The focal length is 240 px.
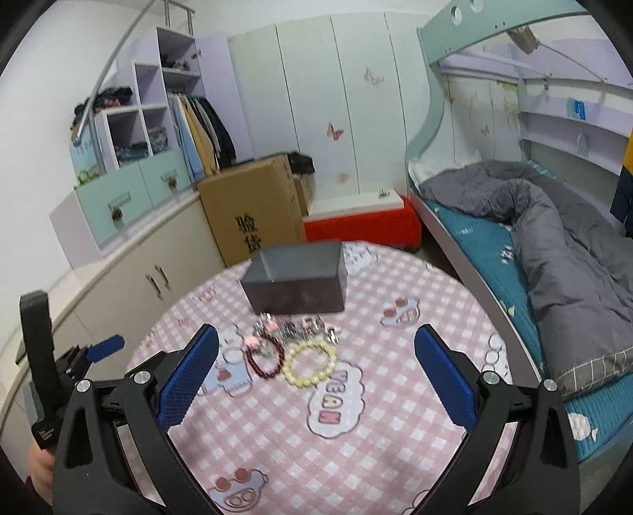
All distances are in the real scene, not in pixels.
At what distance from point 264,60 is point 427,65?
1167 millimetres

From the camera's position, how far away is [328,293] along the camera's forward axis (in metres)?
0.326

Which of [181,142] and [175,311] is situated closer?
[175,311]

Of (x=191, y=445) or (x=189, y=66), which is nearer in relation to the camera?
(x=191, y=445)

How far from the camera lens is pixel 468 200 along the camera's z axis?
1.089 metres

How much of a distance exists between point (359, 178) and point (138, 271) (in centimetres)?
154.4

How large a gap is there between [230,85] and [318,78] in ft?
2.037

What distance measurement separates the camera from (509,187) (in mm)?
831

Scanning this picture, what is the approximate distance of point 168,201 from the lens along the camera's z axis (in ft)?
3.469

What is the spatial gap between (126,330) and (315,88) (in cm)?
175.8

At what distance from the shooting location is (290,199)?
1267 millimetres

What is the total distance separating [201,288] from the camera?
0.475m

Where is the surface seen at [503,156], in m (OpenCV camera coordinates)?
(1.552, -0.838, 1.451)

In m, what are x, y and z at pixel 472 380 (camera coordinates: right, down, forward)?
(0.053, 0.042, 0.063)

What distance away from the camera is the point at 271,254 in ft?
1.363

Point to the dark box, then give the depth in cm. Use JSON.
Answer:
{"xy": [296, 281], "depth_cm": 32.3}

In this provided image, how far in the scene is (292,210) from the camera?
4.253 feet

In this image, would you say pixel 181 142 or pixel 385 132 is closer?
pixel 181 142
